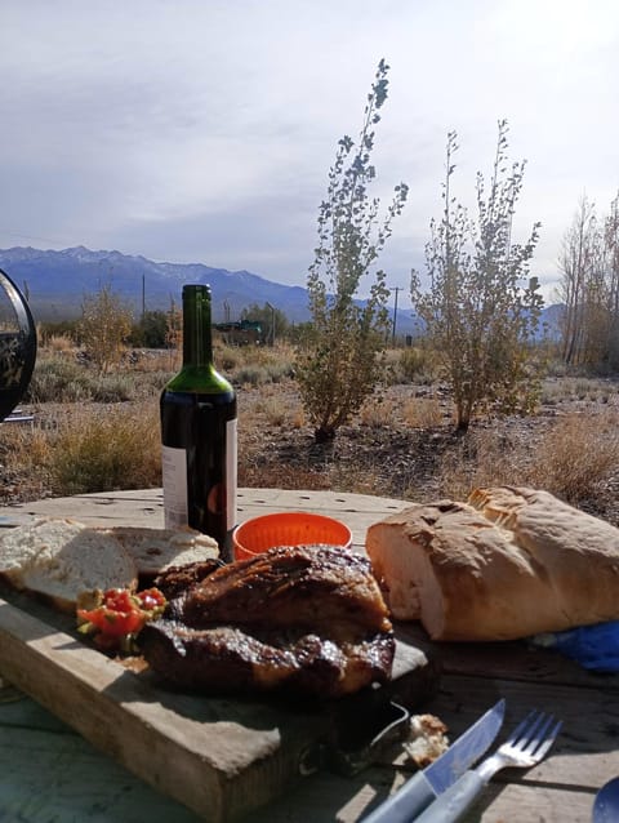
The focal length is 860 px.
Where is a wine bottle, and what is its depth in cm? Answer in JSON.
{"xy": [199, 432], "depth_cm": 84.6}
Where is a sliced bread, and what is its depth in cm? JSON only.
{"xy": [164, 547], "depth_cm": 81.8}
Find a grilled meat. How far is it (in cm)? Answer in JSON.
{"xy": [276, 626], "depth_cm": 64.2}
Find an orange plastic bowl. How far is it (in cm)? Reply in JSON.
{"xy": [288, 533], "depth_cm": 89.9}
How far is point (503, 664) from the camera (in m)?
0.722
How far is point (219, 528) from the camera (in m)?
0.877
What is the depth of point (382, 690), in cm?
61.4
